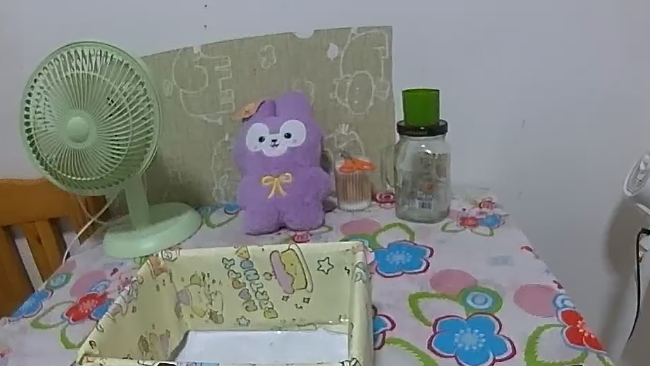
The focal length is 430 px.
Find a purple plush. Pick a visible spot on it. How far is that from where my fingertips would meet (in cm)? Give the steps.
Where the fingertips would meet: at (373, 364), depth ≈ 12.9 cm
Purple plush: at (276, 151), depth ≈ 60.0 cm
Ahead = object depth - fingertip depth = 60.0 - 12.9 = 47.1 cm
Right of the fingertips ≈ -13.3 cm
Down from the fingertips ≈ -17.0 cm
Straight-line distance = √(ahead² + right² + down²) = √(47.1² + (-13.3)² + (-17.0)²) = 51.8 cm
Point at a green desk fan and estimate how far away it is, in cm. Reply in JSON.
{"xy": [89, 101], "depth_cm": 43.3}
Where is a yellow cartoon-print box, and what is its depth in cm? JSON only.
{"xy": [308, 288], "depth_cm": 37.1}
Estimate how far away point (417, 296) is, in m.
0.454
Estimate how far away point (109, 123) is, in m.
0.453
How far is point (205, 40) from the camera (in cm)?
61.4
